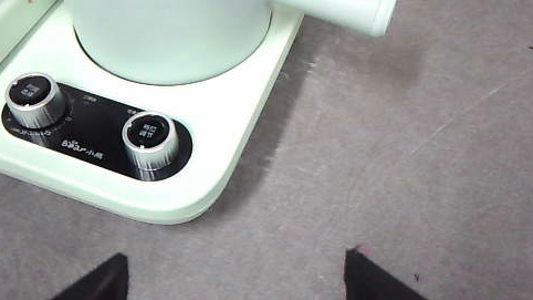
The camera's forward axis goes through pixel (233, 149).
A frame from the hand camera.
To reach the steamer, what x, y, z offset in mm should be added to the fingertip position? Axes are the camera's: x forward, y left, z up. (184, 39, 107)
